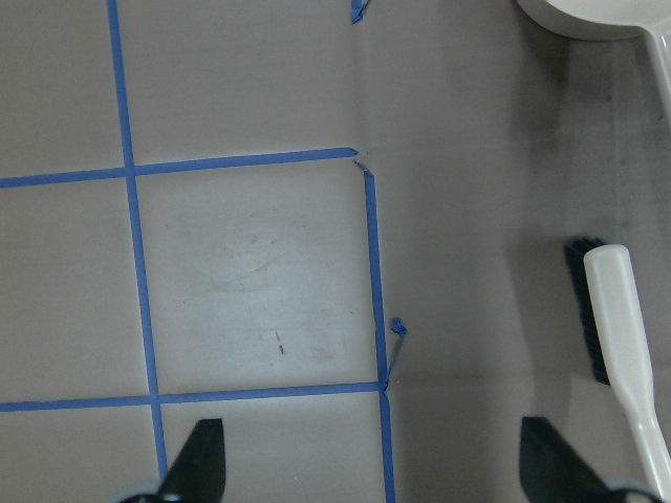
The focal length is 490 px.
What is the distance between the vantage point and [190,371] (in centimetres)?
51.2

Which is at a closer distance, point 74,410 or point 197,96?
point 197,96

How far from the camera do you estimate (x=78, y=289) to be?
1.676ft

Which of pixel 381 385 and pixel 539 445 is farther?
pixel 381 385

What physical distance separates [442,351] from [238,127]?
1.007ft

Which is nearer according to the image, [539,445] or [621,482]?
[539,445]

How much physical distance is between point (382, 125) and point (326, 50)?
9.1cm

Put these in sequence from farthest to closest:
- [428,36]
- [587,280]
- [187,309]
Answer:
1. [187,309]
2. [428,36]
3. [587,280]

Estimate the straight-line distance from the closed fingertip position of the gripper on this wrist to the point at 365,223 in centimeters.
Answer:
34.1

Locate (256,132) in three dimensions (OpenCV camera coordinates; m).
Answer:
(-0.082, -0.121, 0.487)

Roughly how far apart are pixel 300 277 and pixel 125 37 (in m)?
0.298

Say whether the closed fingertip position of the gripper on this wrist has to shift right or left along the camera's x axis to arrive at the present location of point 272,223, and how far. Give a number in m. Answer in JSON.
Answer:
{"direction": "left", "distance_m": 0.080}

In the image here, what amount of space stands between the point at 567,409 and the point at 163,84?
0.525 metres

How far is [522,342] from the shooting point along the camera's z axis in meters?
0.491

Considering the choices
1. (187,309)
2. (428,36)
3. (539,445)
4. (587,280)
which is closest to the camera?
(539,445)

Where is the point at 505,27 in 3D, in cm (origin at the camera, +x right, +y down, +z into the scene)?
(16.1, -21.7, 46.7)

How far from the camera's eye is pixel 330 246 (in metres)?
0.493

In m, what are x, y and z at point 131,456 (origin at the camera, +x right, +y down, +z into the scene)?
(-0.223, 0.219, 0.523)

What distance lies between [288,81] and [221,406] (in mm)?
341

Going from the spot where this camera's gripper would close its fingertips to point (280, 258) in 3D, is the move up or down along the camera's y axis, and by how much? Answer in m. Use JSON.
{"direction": "up", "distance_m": 0.053}

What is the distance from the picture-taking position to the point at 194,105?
0.488m

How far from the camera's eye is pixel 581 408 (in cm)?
49.4

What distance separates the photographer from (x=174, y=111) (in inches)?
19.29

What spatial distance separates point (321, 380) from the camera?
50.5 cm

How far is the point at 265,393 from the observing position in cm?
50.9

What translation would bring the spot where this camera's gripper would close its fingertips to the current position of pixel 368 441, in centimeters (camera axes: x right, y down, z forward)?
(1.9, 13.9, 34.7)

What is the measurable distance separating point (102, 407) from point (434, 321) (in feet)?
1.195
